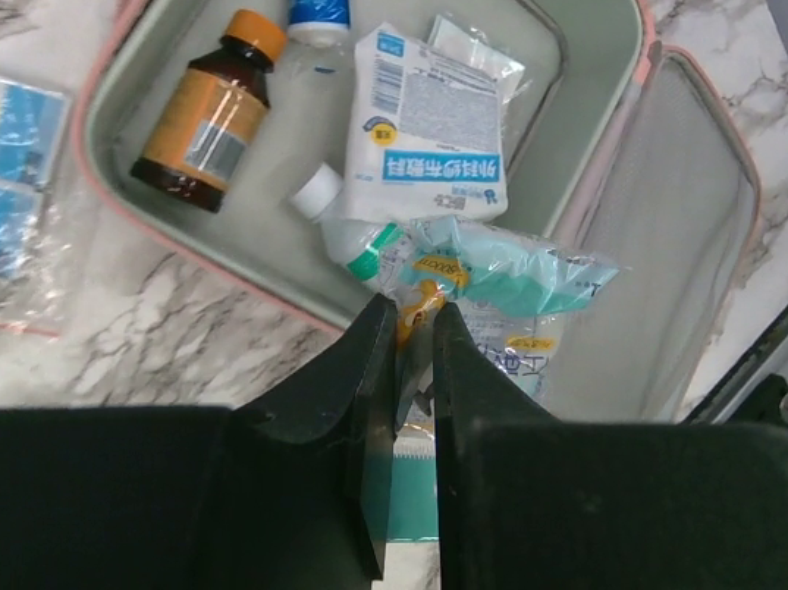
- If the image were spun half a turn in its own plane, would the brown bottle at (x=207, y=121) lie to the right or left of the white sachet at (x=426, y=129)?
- right
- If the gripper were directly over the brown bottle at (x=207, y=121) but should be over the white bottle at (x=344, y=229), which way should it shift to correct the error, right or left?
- right
